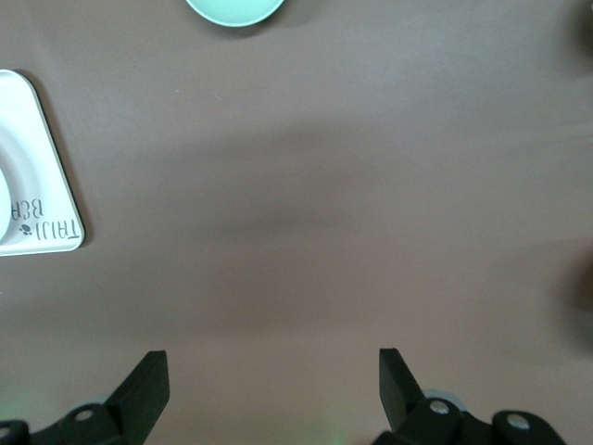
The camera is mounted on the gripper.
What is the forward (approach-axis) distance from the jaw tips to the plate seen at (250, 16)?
28.2 centimeters
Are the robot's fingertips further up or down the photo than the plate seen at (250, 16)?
down
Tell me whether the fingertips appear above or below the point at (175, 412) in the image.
above
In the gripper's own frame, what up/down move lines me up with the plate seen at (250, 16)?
27.0 centimeters up
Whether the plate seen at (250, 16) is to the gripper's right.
no
